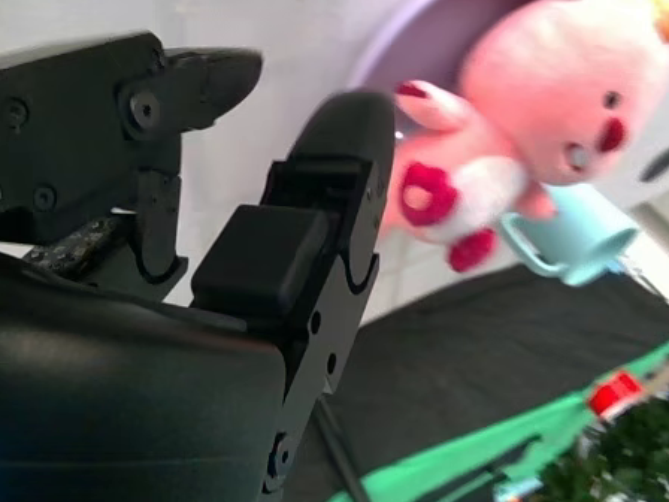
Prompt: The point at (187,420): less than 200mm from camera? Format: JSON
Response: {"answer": true}

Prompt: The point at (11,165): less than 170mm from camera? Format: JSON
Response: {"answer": true}

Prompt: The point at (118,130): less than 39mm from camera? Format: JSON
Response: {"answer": false}

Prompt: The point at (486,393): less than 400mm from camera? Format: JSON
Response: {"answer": false}

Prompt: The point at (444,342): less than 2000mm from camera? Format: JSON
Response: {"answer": true}

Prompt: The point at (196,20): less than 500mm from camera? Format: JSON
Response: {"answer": true}

